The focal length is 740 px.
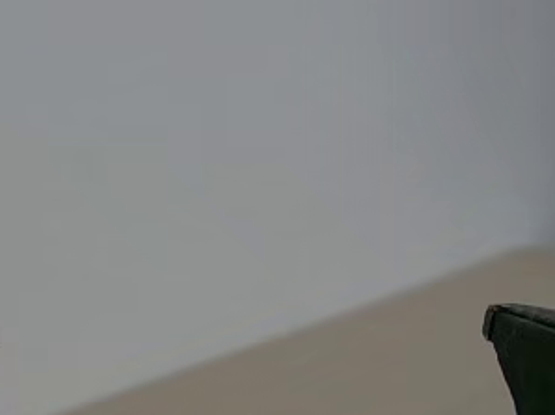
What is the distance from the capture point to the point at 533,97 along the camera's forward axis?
0.87 m

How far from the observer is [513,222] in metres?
0.89

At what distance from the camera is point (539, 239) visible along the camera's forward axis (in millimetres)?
909

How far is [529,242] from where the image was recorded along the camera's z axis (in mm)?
902
